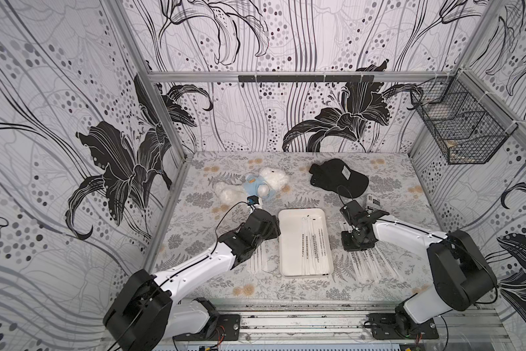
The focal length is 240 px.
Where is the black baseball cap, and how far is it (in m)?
(334, 175), 1.074 m
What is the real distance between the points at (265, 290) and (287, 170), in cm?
55.7
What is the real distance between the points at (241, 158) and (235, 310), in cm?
68.7
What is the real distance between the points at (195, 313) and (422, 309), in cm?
56.0
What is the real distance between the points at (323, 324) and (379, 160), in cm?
79.9
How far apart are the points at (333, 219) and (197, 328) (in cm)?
61.1
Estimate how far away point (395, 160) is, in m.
1.22
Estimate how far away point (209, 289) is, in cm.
83.5
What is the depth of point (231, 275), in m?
0.86
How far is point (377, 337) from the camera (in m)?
0.73
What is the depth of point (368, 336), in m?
0.74
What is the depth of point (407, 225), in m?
0.57
